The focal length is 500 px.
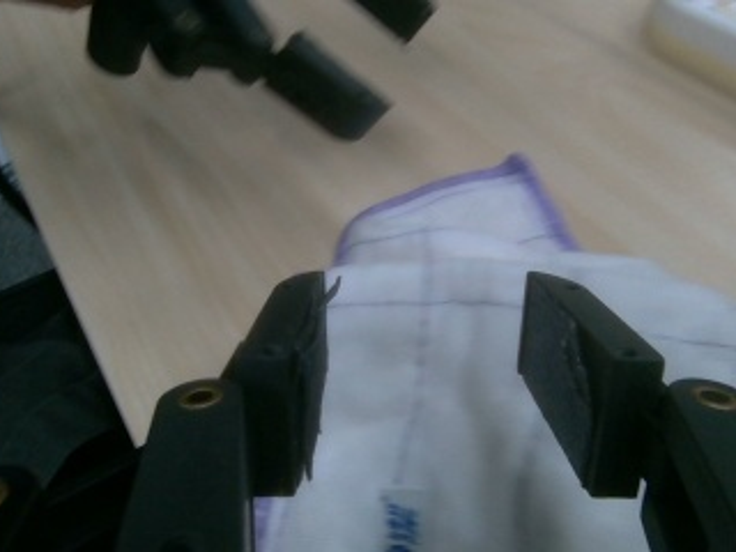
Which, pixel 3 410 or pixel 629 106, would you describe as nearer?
pixel 629 106

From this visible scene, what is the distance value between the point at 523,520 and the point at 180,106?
243 mm

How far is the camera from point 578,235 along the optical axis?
20.0 cm

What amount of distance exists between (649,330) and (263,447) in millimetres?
145

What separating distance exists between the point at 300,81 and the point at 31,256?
110.5 cm

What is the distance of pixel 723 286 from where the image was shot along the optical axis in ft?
0.600

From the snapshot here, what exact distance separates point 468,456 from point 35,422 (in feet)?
0.757

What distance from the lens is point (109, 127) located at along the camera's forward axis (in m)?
0.256

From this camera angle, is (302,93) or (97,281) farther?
(97,281)

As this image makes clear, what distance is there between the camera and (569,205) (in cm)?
20.8

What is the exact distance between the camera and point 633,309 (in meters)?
0.171

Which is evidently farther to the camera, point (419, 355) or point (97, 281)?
point (97, 281)

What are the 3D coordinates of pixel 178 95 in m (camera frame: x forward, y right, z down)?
(0.265, -0.100, -0.095)

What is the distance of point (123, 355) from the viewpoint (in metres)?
0.187

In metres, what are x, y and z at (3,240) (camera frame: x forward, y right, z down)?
(1.069, -0.772, -0.076)

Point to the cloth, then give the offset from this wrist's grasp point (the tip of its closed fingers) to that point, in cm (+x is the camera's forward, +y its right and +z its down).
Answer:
(445,346), offset (4.3, 1.3, 1.5)

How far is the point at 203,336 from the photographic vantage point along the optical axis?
189mm

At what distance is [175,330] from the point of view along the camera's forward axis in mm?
191
